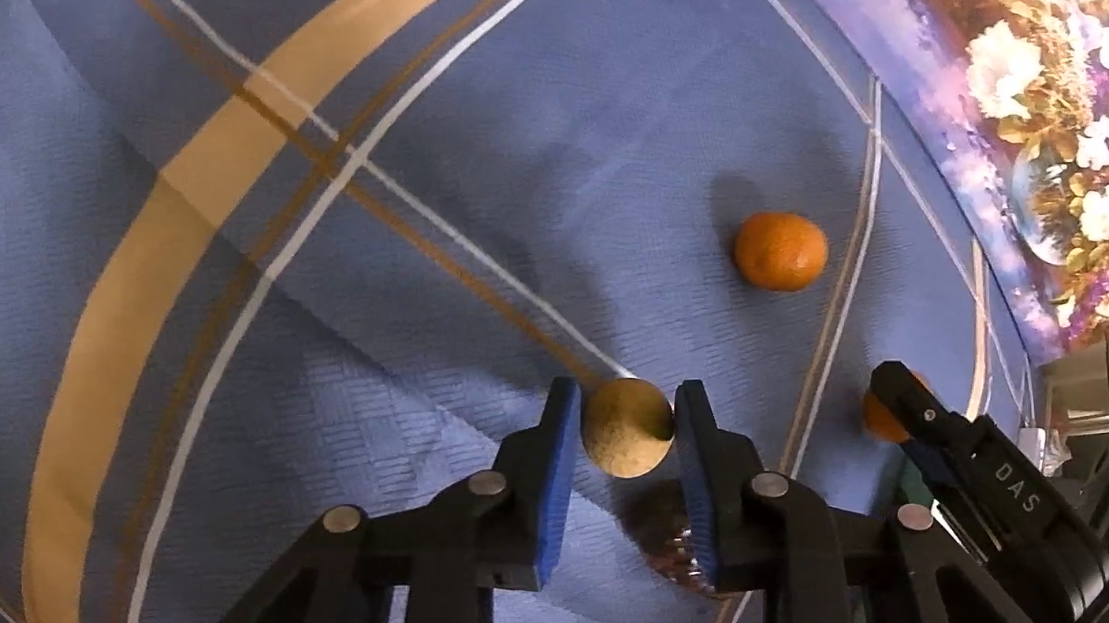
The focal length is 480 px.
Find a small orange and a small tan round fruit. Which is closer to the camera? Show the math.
Small orange: pixel (781, 252), depth ≈ 16.3 cm
Small tan round fruit: pixel (628, 419), depth ≈ 11.0 cm
Compare the depths: 11.0 < 16.3
Closer: small tan round fruit
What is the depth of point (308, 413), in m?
0.10
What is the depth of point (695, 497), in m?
0.08
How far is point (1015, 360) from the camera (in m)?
0.42
